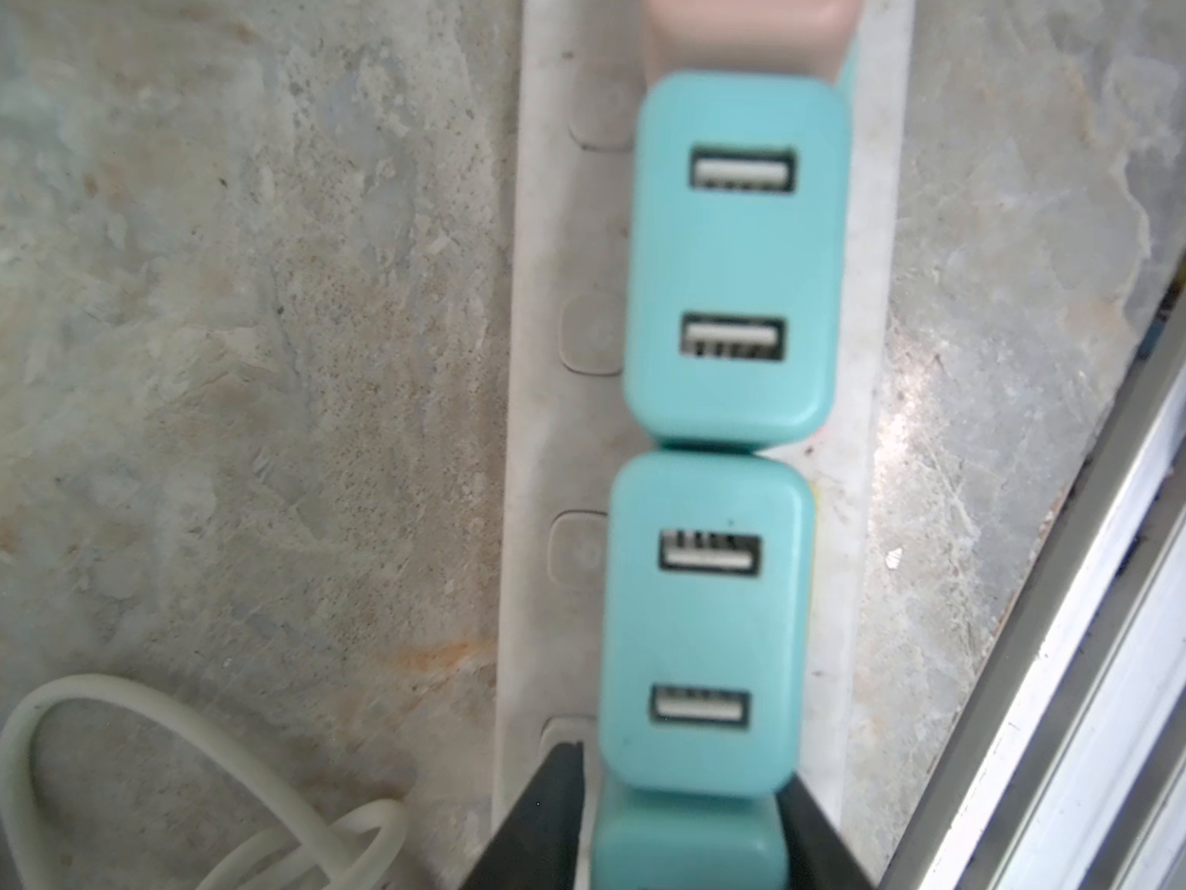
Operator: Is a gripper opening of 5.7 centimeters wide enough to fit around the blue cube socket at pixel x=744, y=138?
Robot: Yes.
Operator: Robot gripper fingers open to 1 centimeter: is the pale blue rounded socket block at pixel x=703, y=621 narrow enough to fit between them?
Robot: No.
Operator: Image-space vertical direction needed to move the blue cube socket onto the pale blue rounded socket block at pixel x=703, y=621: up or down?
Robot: Down.
